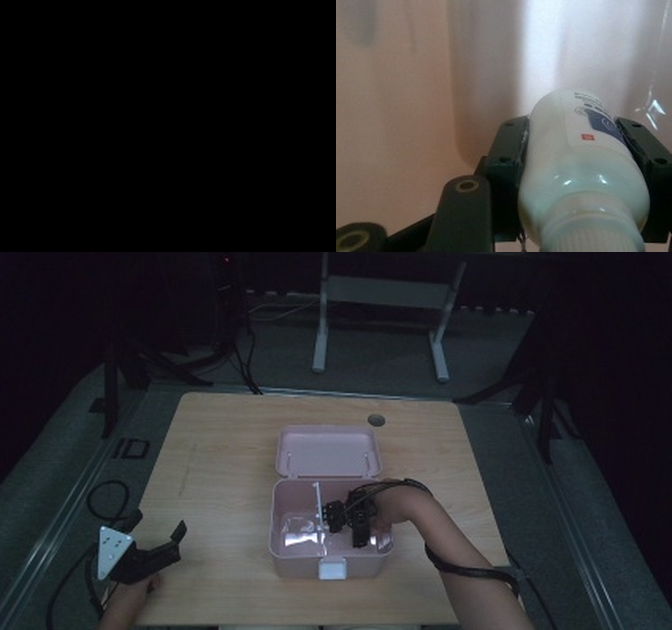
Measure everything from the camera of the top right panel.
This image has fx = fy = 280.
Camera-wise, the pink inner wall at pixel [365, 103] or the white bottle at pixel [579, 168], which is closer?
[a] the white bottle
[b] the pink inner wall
[a]
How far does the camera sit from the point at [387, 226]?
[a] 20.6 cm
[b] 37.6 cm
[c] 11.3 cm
[a]
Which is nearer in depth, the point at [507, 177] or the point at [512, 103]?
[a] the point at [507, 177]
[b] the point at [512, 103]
[a]
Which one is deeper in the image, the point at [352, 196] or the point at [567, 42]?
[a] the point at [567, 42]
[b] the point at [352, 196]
[b]
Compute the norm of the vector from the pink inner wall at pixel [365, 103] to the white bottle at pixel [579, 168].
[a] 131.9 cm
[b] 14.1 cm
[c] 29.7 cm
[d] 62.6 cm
[b]
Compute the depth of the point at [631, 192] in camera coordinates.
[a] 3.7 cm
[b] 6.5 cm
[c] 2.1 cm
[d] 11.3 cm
[b]
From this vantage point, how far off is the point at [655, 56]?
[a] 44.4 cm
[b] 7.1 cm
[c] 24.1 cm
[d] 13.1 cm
[d]
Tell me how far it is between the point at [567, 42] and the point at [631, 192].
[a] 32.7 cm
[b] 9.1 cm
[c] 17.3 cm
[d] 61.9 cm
[b]
